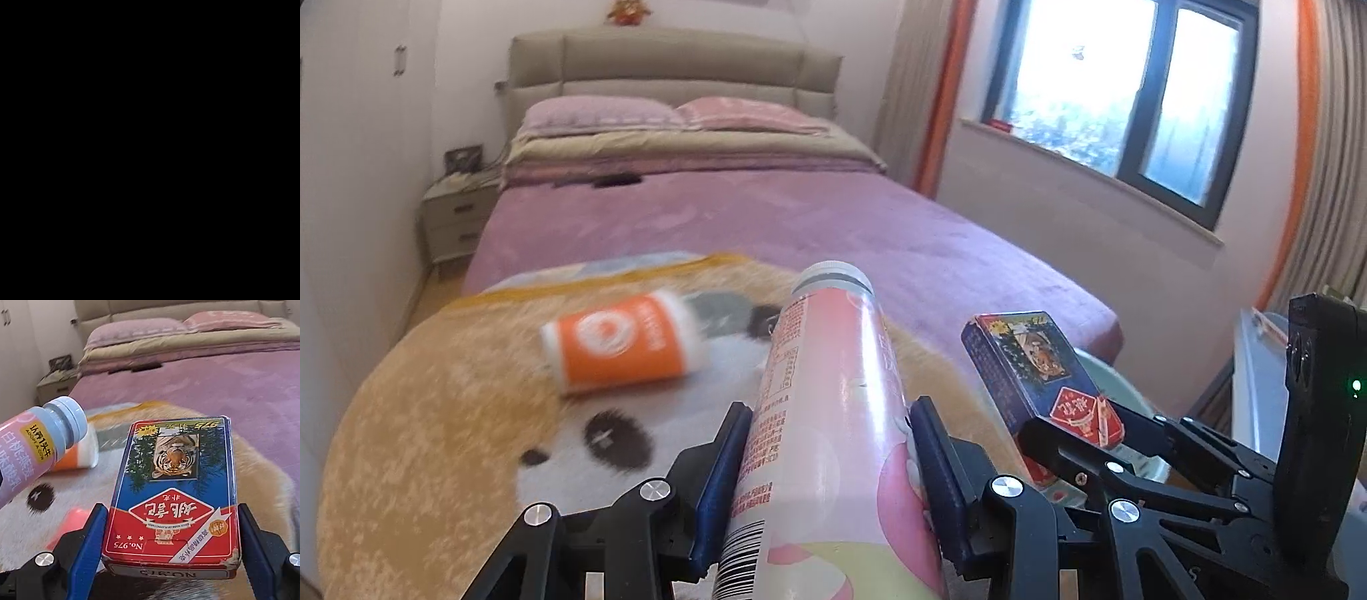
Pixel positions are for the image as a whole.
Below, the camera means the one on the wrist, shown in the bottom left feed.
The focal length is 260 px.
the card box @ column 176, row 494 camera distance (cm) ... 11.8
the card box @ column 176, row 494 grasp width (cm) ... 5.9
